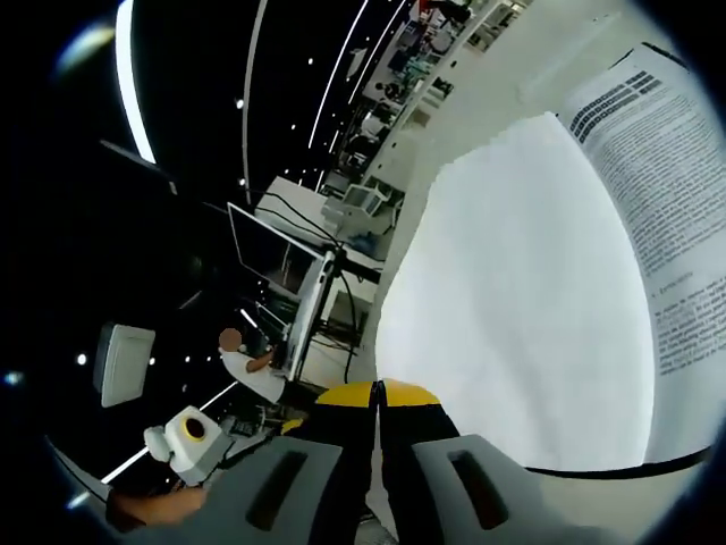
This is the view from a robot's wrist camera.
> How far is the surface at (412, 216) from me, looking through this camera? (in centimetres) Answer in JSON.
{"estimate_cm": 54}
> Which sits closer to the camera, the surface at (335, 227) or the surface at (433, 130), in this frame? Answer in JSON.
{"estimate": "surface at (433, 130)"}
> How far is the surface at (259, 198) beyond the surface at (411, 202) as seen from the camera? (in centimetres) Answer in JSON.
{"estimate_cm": 360}
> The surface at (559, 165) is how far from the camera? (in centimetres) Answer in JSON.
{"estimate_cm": 15}
